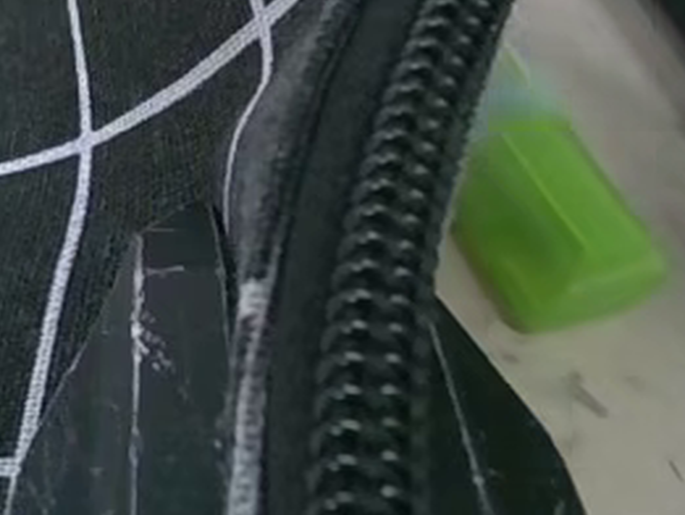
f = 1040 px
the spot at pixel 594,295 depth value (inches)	6.9
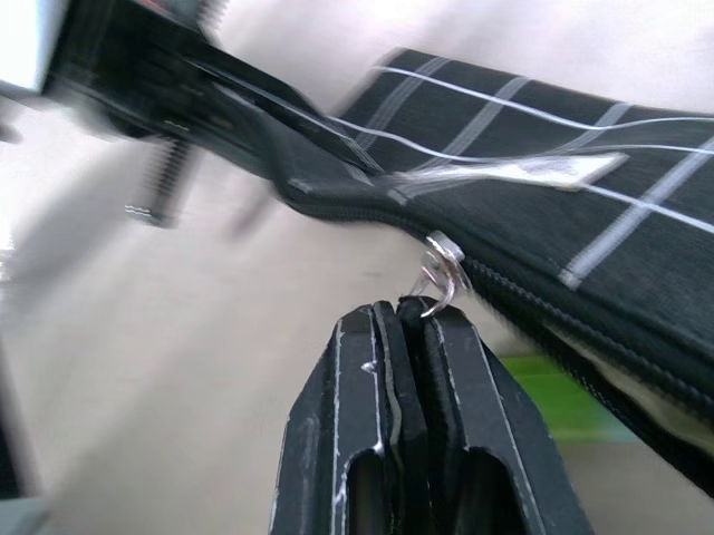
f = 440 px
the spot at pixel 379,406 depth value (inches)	2.4
